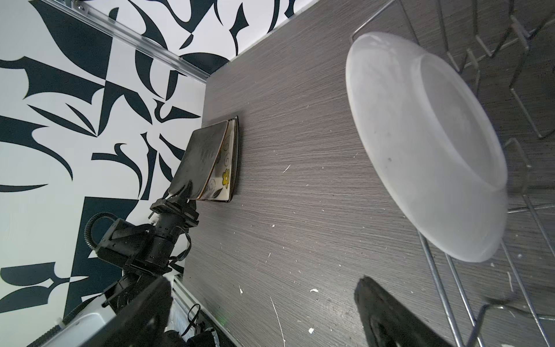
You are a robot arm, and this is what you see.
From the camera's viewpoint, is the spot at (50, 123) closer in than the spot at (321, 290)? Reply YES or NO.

NO.

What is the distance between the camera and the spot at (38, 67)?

About 490 mm.

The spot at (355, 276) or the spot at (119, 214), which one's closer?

The spot at (355, 276).

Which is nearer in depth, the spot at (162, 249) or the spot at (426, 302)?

The spot at (426, 302).

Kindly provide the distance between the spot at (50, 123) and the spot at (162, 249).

About 454 mm.

